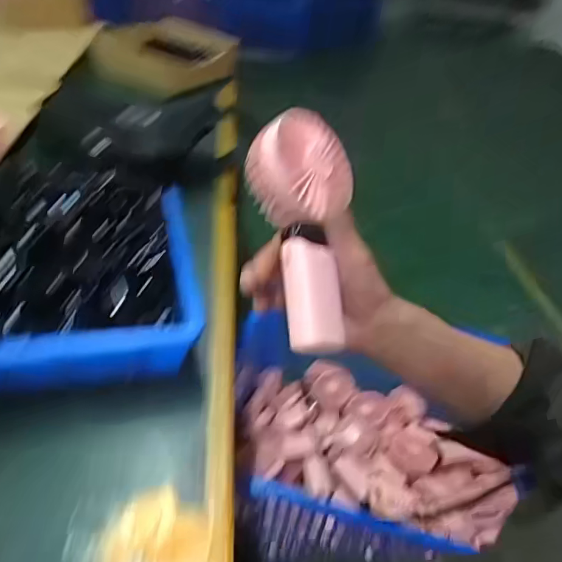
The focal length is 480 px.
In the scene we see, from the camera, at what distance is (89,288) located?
17.38 inches

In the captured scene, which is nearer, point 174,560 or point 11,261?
point 174,560

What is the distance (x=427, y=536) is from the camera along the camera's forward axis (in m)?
0.675

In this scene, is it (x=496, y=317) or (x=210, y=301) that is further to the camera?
(x=496, y=317)

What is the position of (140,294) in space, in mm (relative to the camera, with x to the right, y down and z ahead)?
(-130, 12, 442)

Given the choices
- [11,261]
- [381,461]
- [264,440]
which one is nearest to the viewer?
[11,261]

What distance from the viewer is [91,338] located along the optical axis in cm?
38.3

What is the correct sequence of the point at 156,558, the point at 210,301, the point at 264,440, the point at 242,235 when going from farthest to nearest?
the point at 264,440 > the point at 242,235 > the point at 210,301 > the point at 156,558

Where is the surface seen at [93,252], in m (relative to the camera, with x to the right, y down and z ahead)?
(-0.178, -0.027, 0.453)

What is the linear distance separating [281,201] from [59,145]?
0.413m

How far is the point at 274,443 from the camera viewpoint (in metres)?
1.048

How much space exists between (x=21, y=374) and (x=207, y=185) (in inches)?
16.11

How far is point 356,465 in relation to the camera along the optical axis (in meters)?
0.898

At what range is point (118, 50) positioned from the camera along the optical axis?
3.009 ft

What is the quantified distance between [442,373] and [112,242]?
328 mm

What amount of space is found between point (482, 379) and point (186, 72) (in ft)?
2.808

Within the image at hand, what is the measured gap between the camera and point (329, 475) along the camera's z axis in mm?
875

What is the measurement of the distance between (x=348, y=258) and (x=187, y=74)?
795mm

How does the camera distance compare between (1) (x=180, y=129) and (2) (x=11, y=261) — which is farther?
(1) (x=180, y=129)

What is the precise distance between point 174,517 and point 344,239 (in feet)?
0.780

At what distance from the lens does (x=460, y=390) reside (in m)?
0.401

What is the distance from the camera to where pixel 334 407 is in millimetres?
1031

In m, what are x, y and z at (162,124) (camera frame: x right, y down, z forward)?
(-0.162, -0.214, 0.654)
